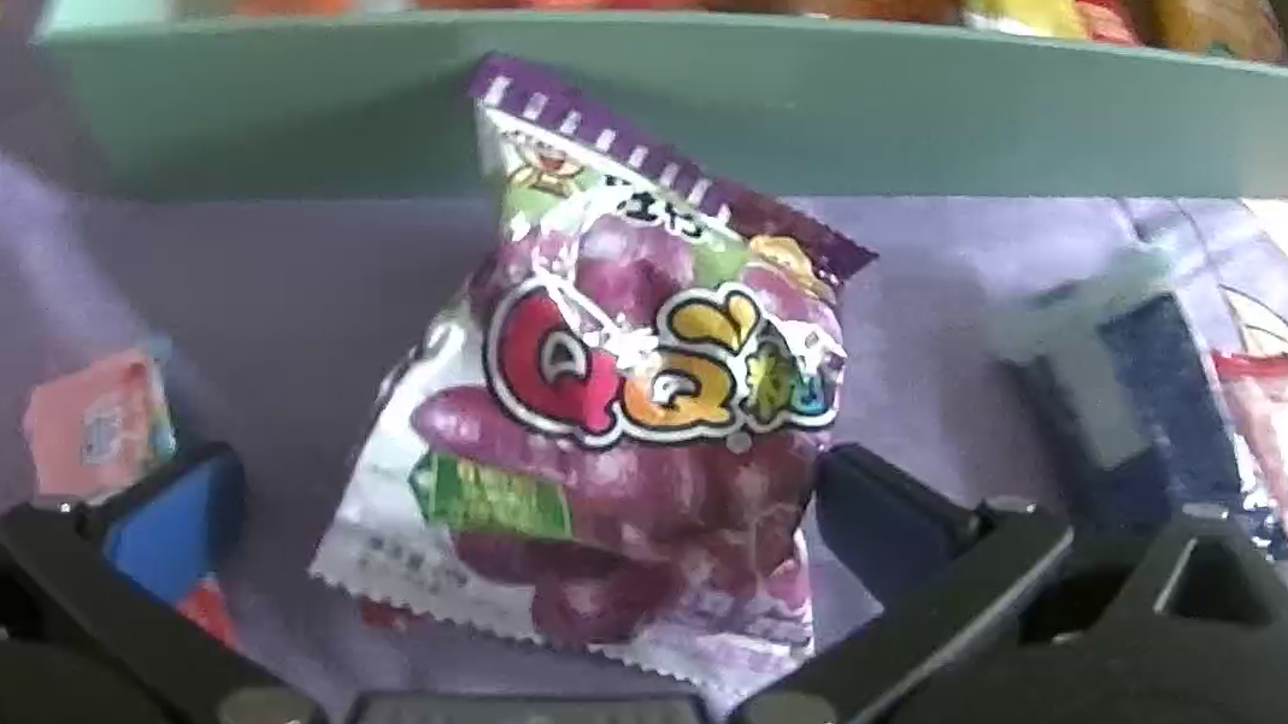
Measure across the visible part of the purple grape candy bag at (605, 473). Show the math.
Physical size ≈ 8.0 cm
Edge pixels: (550, 641), (704, 173)
Size in pixels = √((704 - 550)² + (641 - 173)²) = 493 px
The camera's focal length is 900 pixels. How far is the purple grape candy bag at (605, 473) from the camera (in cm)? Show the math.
Distance from the camera = focal length × physical size / size in pixels = 900 × 8.0 / 493 = 14.6 cm
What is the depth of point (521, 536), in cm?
13.0
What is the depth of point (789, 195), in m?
0.197
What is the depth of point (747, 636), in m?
0.132
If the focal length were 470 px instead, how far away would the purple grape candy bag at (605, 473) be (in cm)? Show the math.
Distance from the camera = focal length × physical size / size in pixels = 470 × 8.0 / 493 = 7.6 cm
